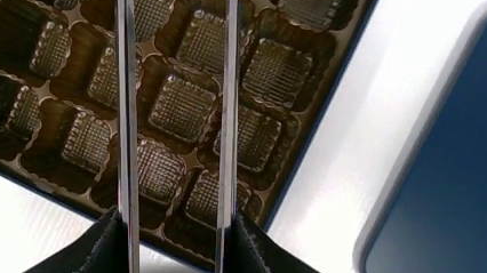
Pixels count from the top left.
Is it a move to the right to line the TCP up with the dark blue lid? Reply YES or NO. YES
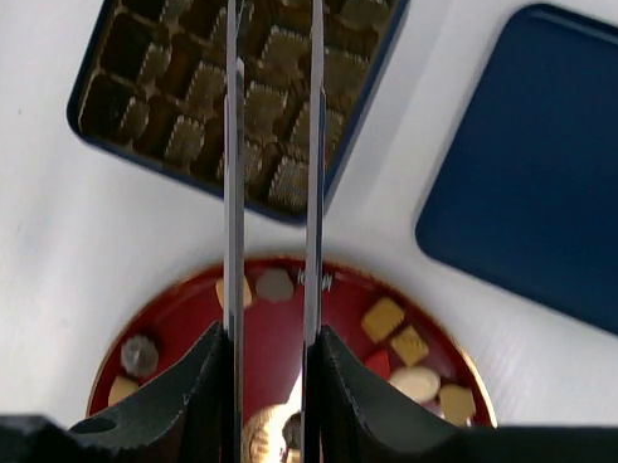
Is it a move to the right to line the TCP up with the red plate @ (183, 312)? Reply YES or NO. NO
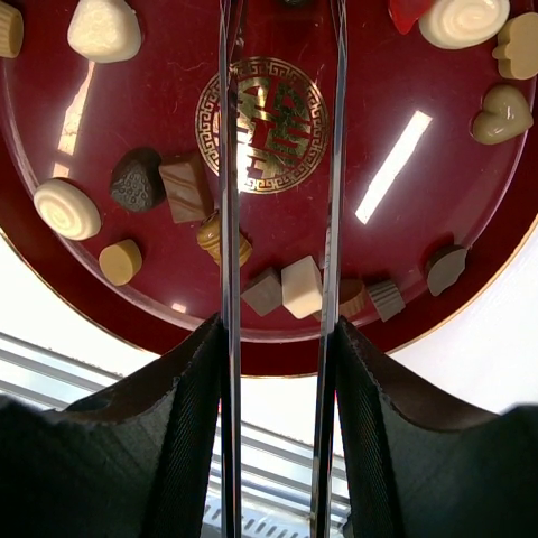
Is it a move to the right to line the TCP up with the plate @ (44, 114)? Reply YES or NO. NO
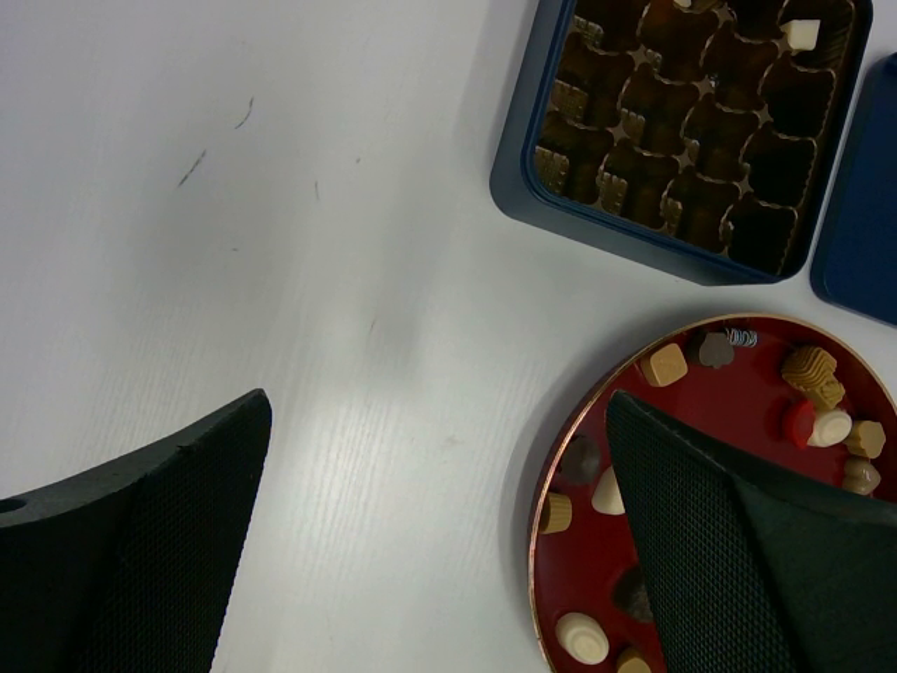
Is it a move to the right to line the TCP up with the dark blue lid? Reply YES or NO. YES
